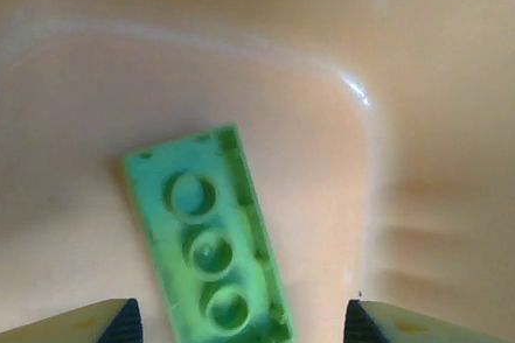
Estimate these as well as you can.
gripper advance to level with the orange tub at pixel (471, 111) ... 6.0 centimeters
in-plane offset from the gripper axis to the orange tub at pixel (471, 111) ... right: 6.7 centimeters, then up: 2.4 centimeters
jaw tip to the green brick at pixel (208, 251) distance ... 3.0 centimeters
